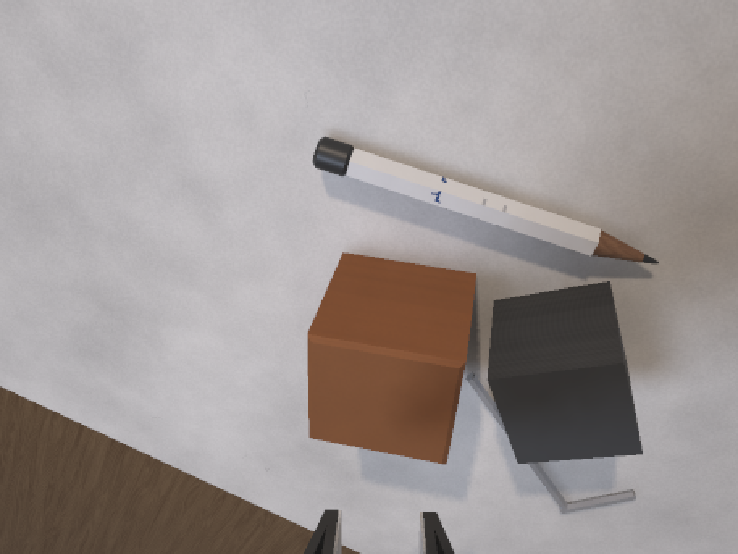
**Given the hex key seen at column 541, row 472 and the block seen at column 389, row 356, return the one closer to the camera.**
That's the block.

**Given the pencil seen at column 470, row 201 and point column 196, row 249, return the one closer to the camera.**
That's the pencil seen at column 470, row 201.

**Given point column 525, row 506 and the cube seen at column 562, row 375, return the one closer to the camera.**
That's the cube seen at column 562, row 375.

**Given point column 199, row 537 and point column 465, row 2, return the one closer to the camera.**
That's point column 465, row 2.

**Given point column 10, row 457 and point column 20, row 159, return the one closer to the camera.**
That's point column 20, row 159.

